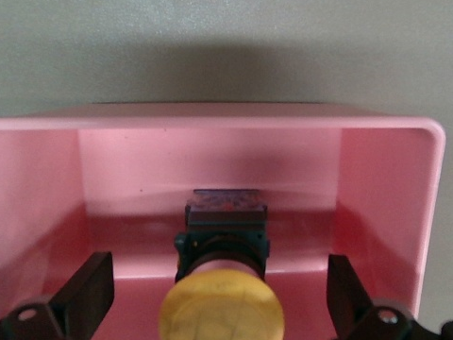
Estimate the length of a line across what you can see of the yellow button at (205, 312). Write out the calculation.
Physical size ≈ 3.7 cm
Opposite edges: (160, 312), (282, 312)
Size in pixels = 282 - 160 = 122 px
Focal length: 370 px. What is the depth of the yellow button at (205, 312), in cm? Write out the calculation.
Distance = focal length * physical size / size in pixels = 370 * 3.7 / 122 = 11.2 cm
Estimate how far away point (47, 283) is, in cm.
14.2
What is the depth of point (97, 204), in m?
0.181
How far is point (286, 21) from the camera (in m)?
0.173
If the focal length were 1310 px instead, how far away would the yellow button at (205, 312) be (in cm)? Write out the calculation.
Distance = focal length * physical size / size in pixels = 1310 * 3.7 / 122 = 39.7 cm
